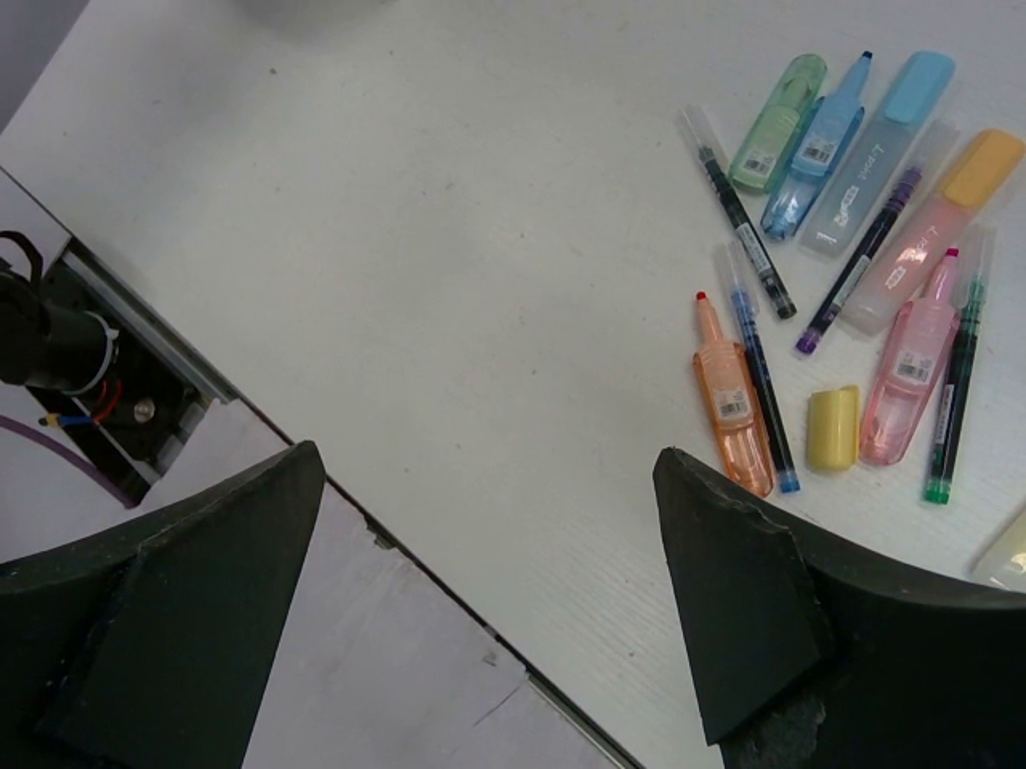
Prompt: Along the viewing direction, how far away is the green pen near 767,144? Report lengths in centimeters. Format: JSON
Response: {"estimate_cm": 34.8}

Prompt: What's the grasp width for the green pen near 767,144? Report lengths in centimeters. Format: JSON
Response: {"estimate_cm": 2.4}

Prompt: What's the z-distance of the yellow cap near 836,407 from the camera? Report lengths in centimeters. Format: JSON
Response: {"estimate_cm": 30.9}

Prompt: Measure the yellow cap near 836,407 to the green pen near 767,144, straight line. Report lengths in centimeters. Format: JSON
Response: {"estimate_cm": 15.3}

